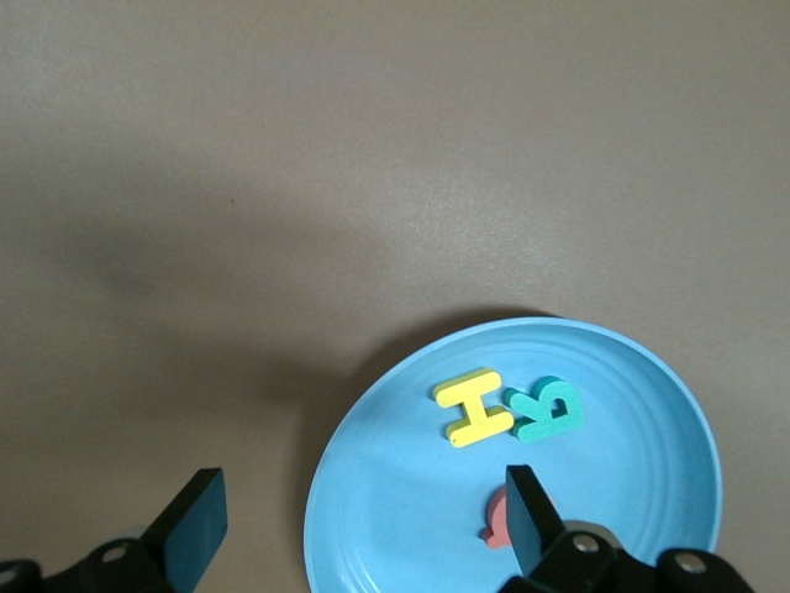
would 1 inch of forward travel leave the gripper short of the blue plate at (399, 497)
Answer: yes
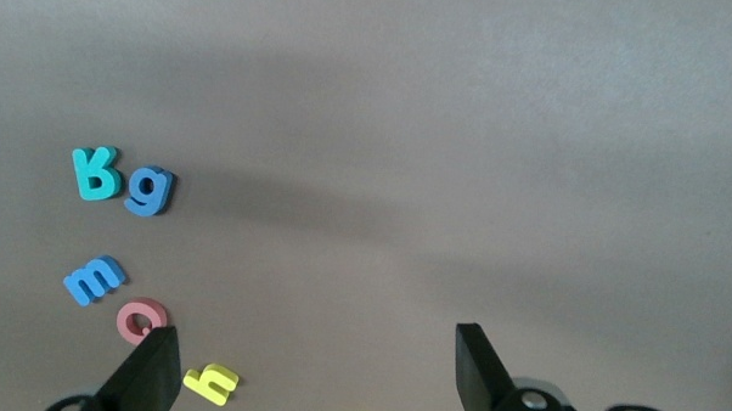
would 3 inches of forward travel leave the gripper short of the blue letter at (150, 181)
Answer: yes
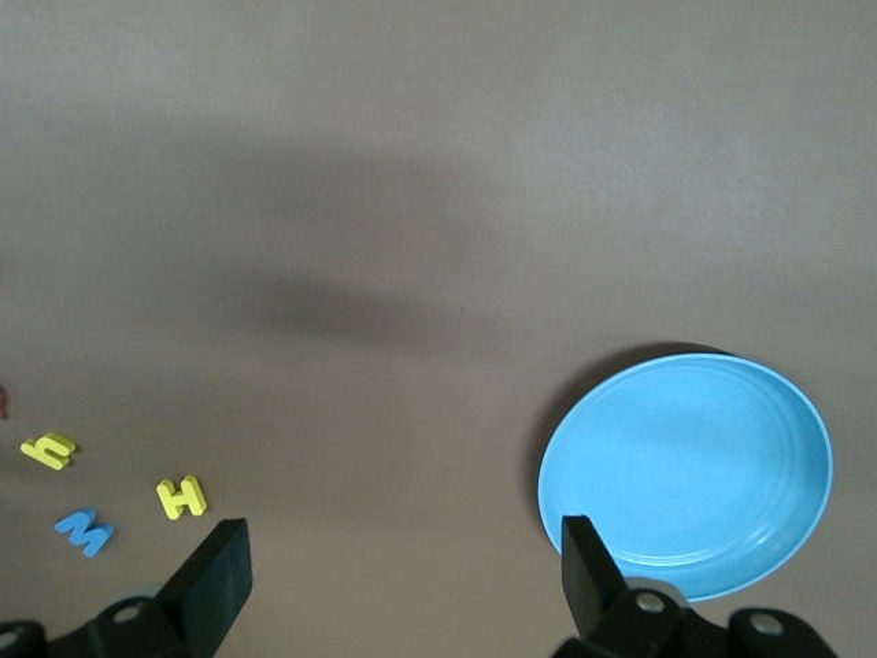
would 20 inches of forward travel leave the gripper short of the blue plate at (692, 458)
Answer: no
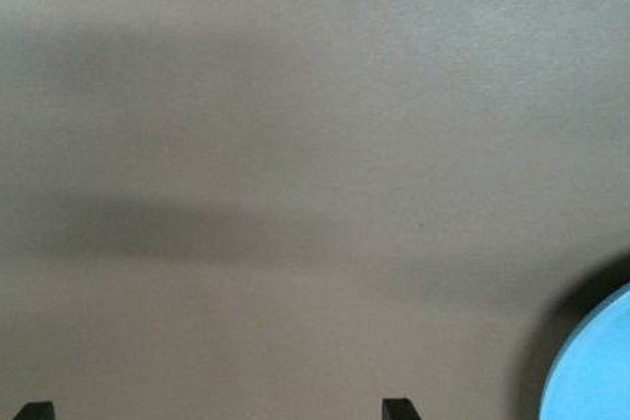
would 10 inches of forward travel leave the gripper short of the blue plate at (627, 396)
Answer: no
